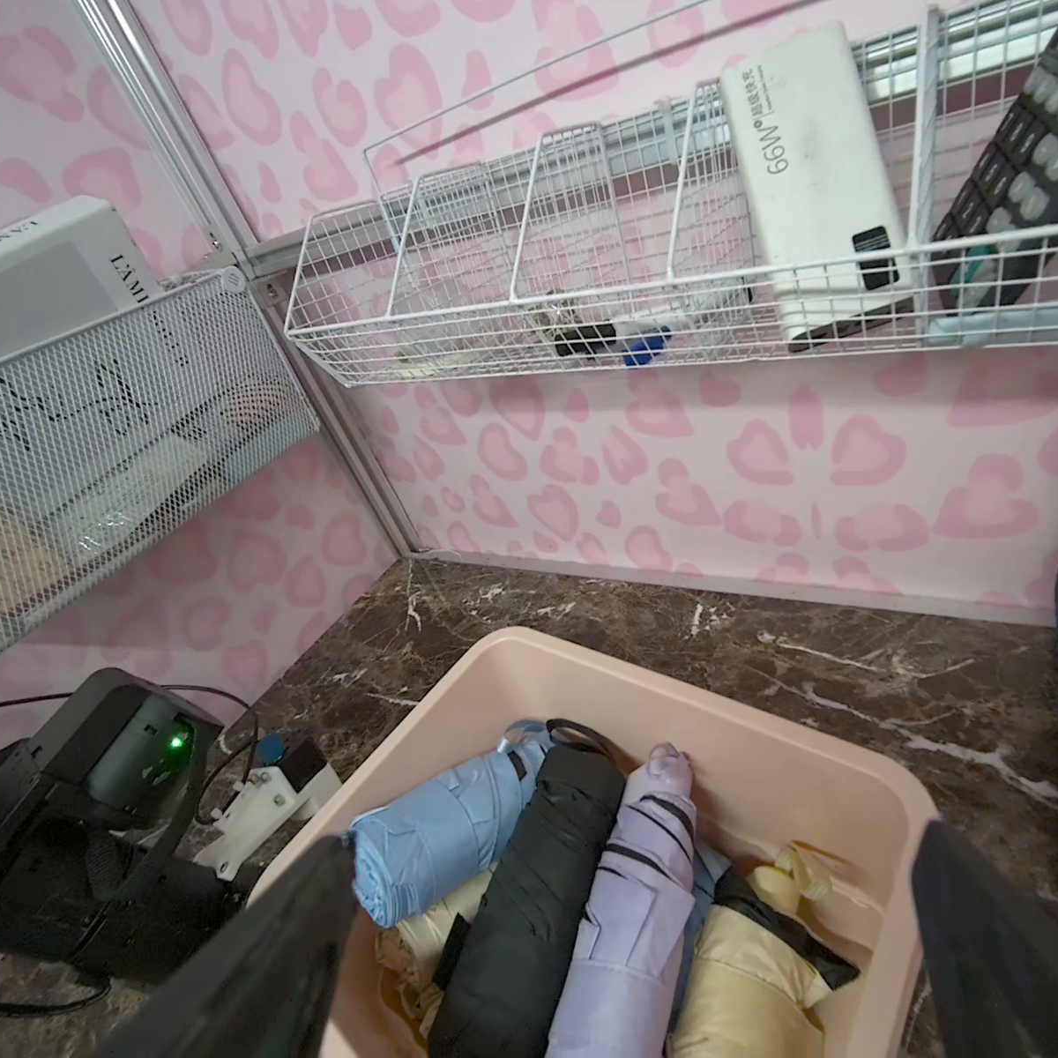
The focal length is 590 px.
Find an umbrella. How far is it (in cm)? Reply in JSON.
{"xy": [623, 972], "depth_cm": 28.1}
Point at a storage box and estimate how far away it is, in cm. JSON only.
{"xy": [788, 784], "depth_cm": 30.7}
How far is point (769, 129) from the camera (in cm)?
30.4
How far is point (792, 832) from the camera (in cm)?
32.8
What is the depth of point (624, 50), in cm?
41.0
